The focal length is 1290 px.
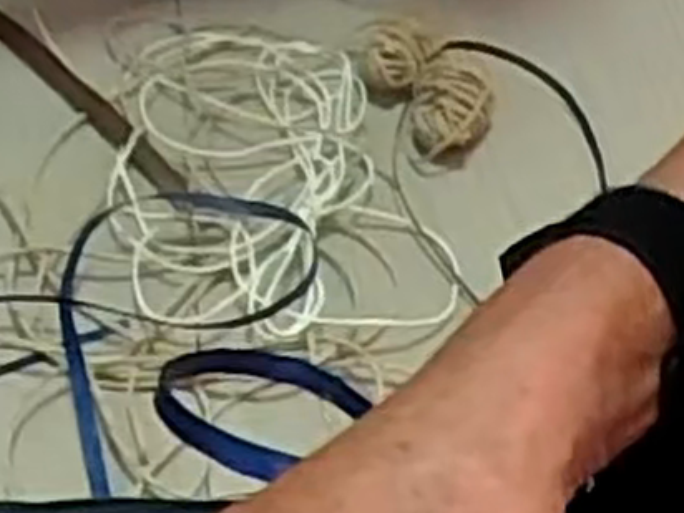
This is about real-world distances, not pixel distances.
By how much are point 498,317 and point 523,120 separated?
98.6 cm

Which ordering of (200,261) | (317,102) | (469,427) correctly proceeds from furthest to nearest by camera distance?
(317,102) > (200,261) > (469,427)

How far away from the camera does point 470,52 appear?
1266 millimetres

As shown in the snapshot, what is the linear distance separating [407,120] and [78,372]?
40.5cm

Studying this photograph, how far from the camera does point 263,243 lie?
1124 mm

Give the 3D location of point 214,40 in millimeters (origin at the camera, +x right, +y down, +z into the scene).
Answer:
(-132, -224, 1361)

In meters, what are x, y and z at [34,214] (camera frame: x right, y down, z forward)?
(-0.278, -0.037, 1.191)

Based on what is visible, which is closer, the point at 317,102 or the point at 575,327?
the point at 575,327

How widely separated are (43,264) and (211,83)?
0.926 ft

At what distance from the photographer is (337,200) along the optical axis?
117.1cm

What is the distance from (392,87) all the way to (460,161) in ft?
0.37

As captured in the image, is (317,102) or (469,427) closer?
(469,427)

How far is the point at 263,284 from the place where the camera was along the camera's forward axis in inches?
42.91

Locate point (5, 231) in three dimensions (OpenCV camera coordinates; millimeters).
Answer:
(-297, -22, 1166)

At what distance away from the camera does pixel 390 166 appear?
3.989 feet

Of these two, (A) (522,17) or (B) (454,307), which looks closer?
(B) (454,307)

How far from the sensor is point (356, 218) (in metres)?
1.16

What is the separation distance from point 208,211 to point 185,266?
5.3 centimetres

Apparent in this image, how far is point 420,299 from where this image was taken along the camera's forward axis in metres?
1.09

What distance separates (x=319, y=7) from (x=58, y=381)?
0.55m

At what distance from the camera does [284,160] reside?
1214 millimetres

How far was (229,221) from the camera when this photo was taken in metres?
1.15

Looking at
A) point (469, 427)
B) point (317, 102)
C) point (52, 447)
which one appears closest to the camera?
point (469, 427)
